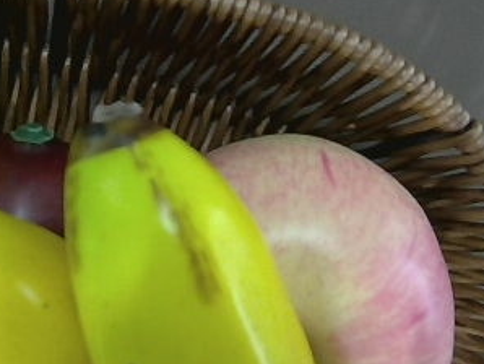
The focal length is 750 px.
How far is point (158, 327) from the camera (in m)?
0.12
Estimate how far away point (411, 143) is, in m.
0.20
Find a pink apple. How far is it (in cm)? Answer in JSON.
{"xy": [351, 238], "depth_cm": 15.9}
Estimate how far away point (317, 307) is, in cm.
15.9
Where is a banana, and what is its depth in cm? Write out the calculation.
Pixel: (200, 351)
Opposite edges: (90, 348), (283, 288)
Size in the image = √((283 - 90)² + (348 - 288)²) = 202 px
Physical size ≈ 3.5 cm
Distance from the camera = focal length × physical size / size in the image = 750 × 3.5 / 202 = 13.0 cm
